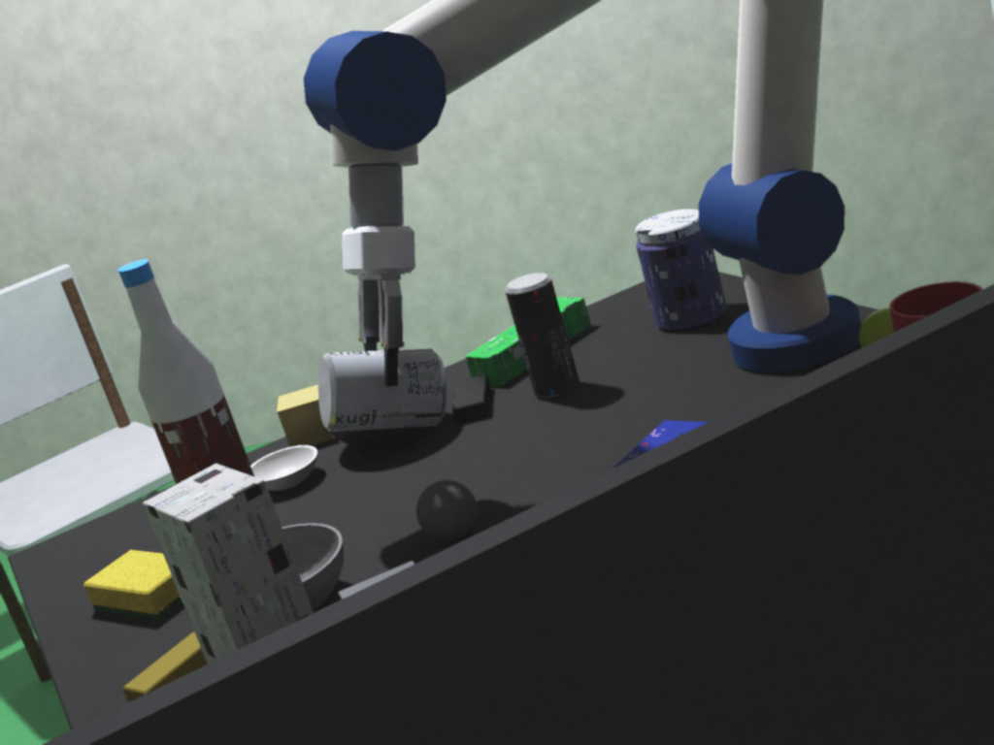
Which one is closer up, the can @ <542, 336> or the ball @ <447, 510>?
the ball
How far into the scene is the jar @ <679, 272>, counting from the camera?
1.58 m
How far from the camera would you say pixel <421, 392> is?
1.28 m
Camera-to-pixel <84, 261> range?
3.99 m
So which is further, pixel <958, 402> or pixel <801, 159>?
pixel <801, 159>
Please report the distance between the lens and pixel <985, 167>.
3.56 m
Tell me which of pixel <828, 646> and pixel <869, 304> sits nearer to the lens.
pixel <828, 646>
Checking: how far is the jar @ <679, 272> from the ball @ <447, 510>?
0.49 m
